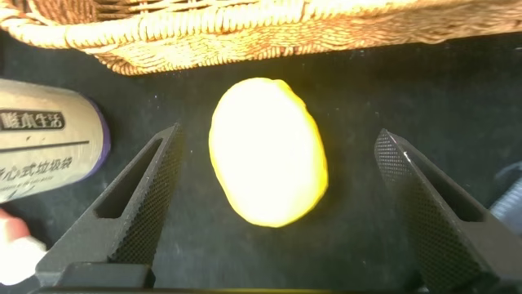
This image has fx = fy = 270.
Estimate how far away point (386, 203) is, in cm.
17.1
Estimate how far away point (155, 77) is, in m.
0.17
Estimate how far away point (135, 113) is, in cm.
17.7
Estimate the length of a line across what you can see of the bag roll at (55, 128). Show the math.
Real span ≈ 5.8 cm
Endpoints: (55, 87), (55, 188)
Span in the image = 188 − 87 = 101 px
